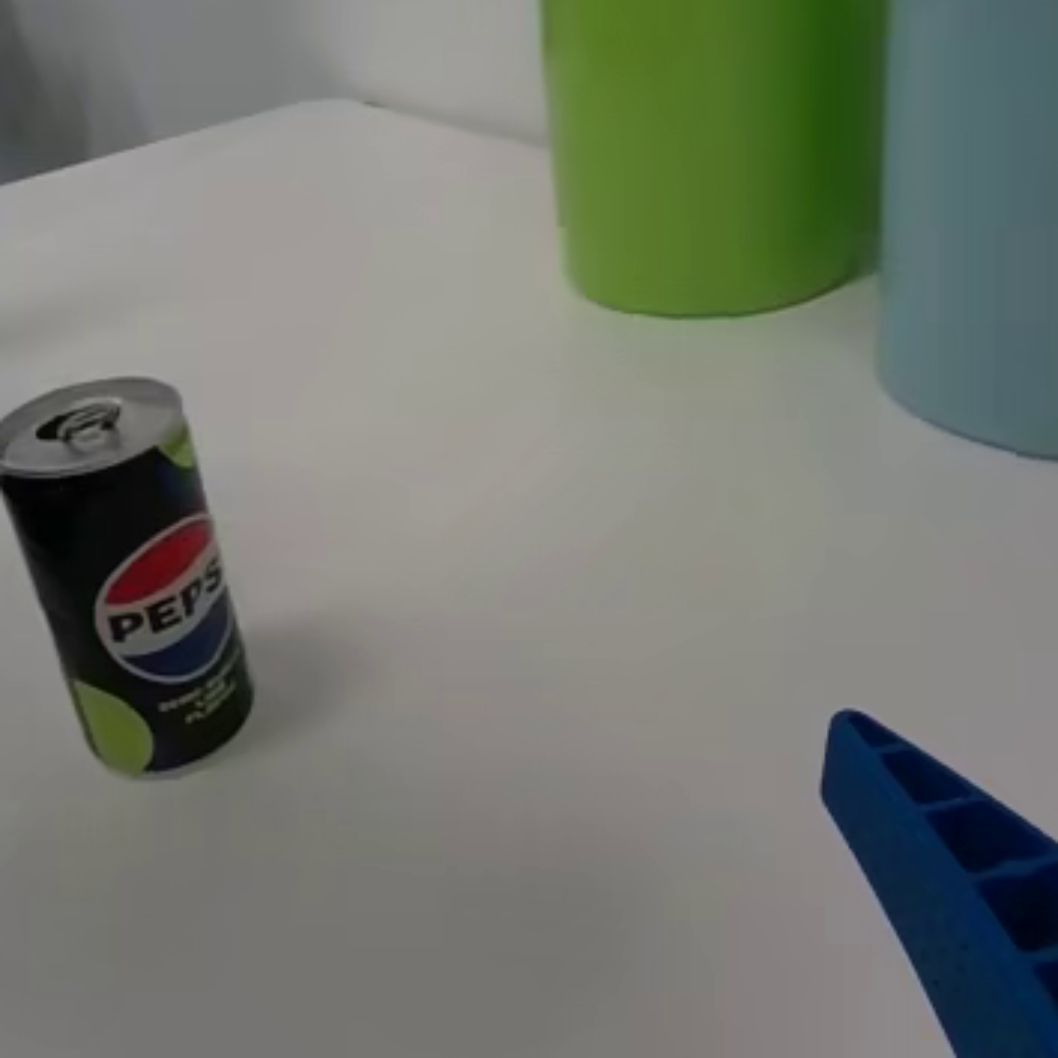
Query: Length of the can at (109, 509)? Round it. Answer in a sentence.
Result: The span of the can at (109, 509) along its longest direction is 11 cm.
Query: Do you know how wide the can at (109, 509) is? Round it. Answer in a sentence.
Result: The span of the can at (109, 509) from edge to edge is 5 cm.
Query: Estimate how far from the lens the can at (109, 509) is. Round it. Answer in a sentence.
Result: The distance from the camera to the can at (109, 509) is 29 cm.
